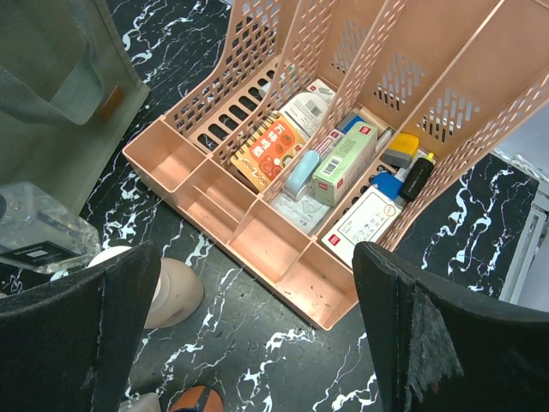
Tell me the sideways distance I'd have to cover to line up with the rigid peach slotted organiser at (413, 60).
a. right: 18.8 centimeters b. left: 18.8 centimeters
a
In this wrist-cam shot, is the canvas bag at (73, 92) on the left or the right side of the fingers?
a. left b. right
a
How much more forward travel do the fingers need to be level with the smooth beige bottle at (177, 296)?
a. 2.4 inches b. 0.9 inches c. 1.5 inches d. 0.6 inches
a
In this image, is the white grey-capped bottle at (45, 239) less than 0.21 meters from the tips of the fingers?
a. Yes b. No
b
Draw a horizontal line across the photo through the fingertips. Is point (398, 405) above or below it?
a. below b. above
a
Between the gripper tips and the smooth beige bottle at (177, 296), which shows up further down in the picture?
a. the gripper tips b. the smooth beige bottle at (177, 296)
b
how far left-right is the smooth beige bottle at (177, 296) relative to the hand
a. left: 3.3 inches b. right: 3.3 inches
a
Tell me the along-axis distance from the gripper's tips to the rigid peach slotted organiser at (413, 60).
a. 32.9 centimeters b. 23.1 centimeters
a
